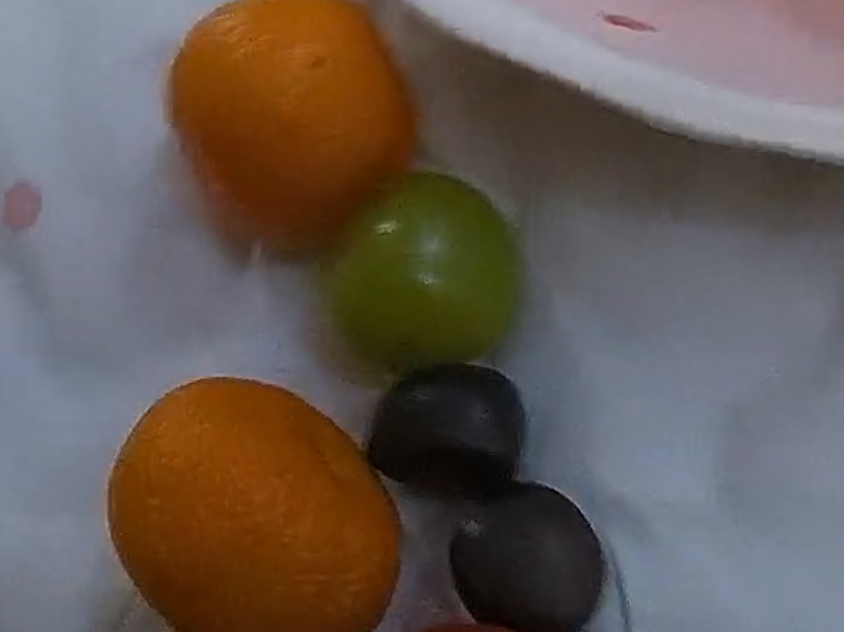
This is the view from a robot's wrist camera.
In camera directions, the pink plate seen at (730, 41) must be moved to the small orange seen at (254, 516) by 75 mm left, 78 mm down and 23 mm back.
Horizontal move in the image needed to bring the green fruit seen at (428, 268) to the small orange seen at (254, 516): left.
The answer for where the green fruit seen at (428, 268) is vertically in the image relative to the small orange seen at (254, 516) is up.
